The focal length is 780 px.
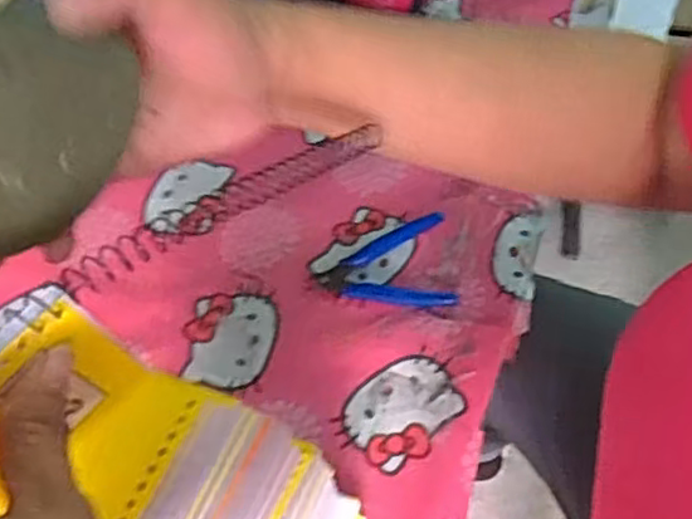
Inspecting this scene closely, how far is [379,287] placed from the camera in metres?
0.62

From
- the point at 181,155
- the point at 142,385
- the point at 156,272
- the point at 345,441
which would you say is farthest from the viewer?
the point at 156,272

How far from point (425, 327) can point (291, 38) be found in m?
0.32

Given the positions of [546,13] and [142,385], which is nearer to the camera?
[142,385]

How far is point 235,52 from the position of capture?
12.77 inches

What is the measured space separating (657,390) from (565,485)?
0.36m

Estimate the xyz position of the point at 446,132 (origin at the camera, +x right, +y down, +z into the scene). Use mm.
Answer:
(49, -62, 372)

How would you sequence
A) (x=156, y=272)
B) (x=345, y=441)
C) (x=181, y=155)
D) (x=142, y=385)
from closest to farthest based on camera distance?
(x=142, y=385) → (x=181, y=155) → (x=345, y=441) → (x=156, y=272)

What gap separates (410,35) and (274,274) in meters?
0.34

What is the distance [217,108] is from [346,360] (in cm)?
30.4

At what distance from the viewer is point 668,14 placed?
3.811 ft

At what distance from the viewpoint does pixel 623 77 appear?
36.1 centimetres

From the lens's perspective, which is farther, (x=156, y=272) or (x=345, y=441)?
(x=156, y=272)

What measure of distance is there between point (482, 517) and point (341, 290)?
69.9 cm

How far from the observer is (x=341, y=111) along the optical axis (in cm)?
36.4

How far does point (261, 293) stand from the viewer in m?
0.66

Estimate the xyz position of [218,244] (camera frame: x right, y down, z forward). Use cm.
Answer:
(-10.5, -1.5, 68.9)

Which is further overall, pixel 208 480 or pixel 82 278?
pixel 82 278

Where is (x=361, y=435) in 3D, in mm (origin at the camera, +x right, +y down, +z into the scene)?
(14, 125, 580)

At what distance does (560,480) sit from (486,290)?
0.17 meters

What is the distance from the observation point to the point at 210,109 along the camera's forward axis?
1.133ft

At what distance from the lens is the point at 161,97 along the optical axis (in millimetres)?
337

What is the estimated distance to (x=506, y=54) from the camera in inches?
14.40
